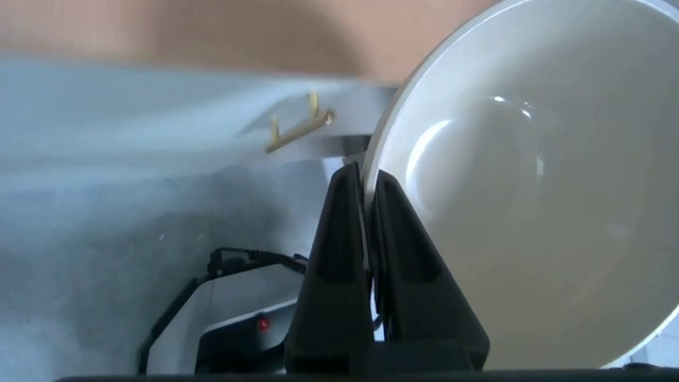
is the spot at (265, 276) closer than 2 m to the camera
Reply YES or NO.
=> YES
From where the camera sits, does the spot at (512, 165) lie nearer than the spot at (117, 266)? Reply YES or NO.
=> YES
Which one is more in the foreground, the spot at (554, 181) or the spot at (48, 260)?
=> Between the spot at (554, 181) and the spot at (48, 260), the one closer to the camera is the spot at (554, 181).
